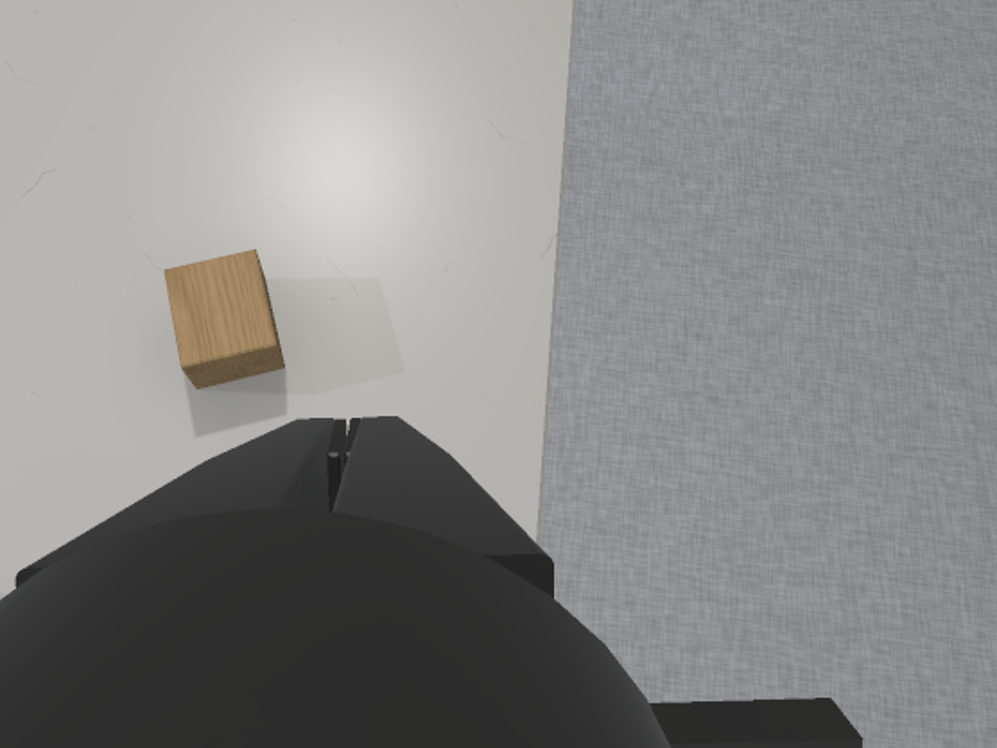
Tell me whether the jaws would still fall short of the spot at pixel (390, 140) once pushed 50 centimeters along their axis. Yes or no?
no
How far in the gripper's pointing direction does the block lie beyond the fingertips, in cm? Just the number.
22.1
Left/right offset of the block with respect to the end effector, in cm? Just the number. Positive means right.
-6.8
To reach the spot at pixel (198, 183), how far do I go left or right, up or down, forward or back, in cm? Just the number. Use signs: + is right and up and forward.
(-9.4, 3.5, 29.8)
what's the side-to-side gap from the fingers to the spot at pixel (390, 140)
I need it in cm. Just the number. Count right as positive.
0.5
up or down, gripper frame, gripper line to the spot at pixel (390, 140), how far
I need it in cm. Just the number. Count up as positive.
5.7
